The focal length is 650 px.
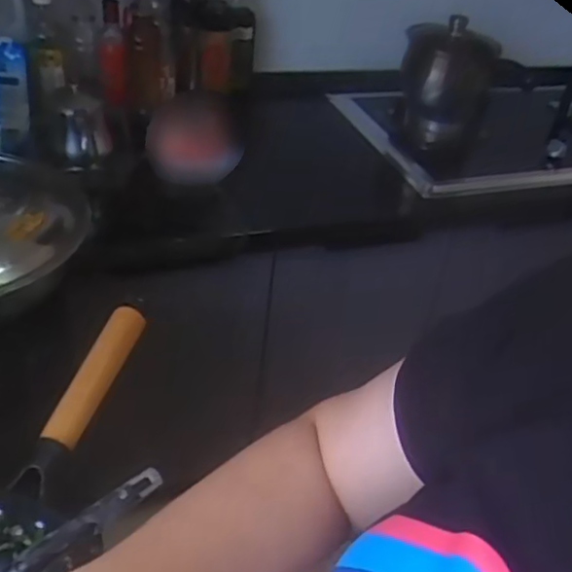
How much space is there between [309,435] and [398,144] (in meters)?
1.118

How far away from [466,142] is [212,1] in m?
0.619

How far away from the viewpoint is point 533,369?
1.191 m

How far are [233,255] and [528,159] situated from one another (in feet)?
2.836

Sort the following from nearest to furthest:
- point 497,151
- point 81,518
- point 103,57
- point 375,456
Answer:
point 375,456, point 81,518, point 103,57, point 497,151

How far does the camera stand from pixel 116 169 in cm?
107.0

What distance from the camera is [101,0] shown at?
1.252 meters

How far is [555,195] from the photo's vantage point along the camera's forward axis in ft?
4.105

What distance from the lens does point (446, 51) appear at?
1.297 meters

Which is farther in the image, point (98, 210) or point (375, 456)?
point (98, 210)

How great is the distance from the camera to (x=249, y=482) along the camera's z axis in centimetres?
36.0

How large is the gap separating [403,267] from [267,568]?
2.874 ft

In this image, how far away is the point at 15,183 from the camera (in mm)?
836

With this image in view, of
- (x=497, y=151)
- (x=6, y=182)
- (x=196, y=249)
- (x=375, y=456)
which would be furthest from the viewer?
(x=497, y=151)

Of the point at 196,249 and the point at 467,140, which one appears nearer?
the point at 196,249

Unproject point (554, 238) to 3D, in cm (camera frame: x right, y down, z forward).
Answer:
(50.8, -8.9, 123.1)

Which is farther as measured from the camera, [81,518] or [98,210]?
[98,210]

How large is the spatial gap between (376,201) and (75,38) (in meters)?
0.697

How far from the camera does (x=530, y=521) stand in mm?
957

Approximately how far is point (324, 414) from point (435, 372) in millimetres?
883

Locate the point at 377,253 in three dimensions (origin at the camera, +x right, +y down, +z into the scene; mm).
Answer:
(160, -57, 1135)

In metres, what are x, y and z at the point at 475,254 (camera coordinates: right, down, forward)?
(0.349, -0.058, 1.202)

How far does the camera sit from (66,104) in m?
0.992
